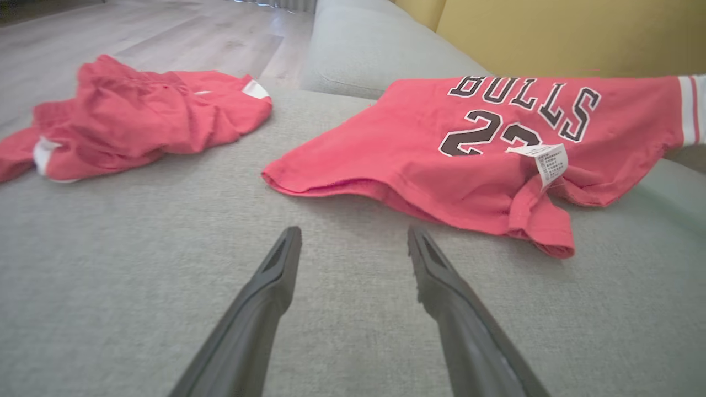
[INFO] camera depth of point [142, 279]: 14.8 centimeters.
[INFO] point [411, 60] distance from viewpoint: 64.5 centimeters.
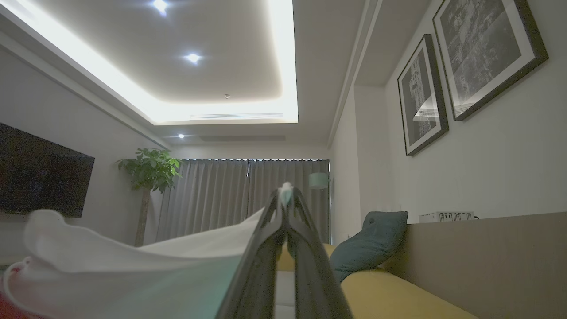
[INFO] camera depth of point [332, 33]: 173.4 centimeters.
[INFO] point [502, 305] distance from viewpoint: 46.1 centimeters.
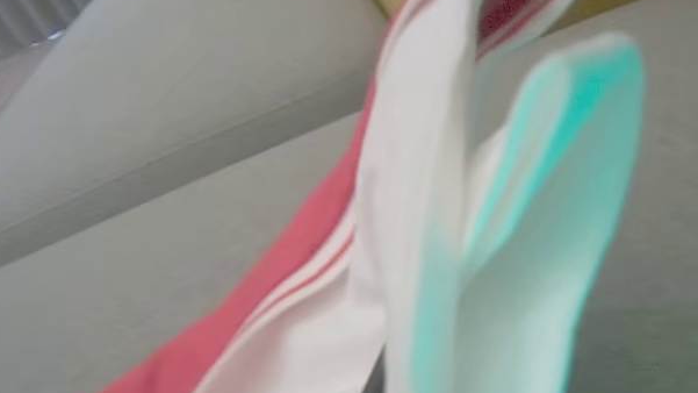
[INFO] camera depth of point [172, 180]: 57.5 centimeters.
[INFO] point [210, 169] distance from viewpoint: 57.3 centimeters.
